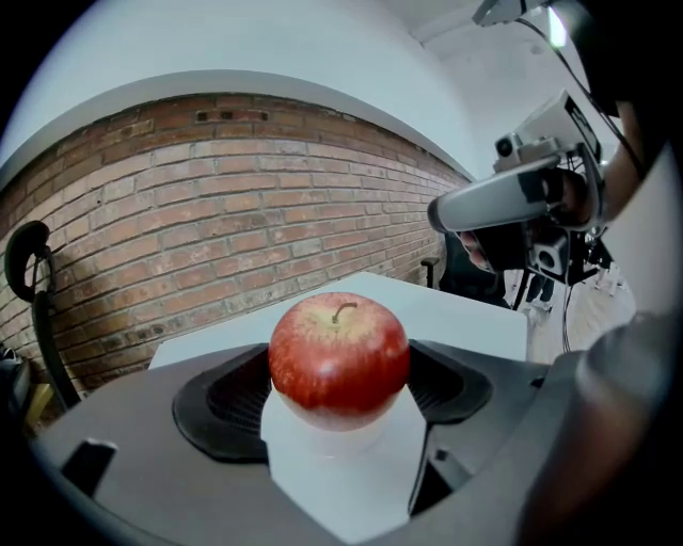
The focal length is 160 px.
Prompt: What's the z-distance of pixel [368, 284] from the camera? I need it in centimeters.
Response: About 57.1 cm from the camera.

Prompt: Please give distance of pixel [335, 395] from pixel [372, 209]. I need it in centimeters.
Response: About 73.4 cm apart.

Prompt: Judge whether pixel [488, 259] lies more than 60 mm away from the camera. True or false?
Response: true

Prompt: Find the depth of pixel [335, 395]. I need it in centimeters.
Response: The camera is 5.2 cm from pixel [335, 395].

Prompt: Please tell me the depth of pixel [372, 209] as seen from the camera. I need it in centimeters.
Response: The camera is 69.3 cm from pixel [372, 209].

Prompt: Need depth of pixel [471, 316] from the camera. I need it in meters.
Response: The camera is 0.311 m from pixel [471, 316].

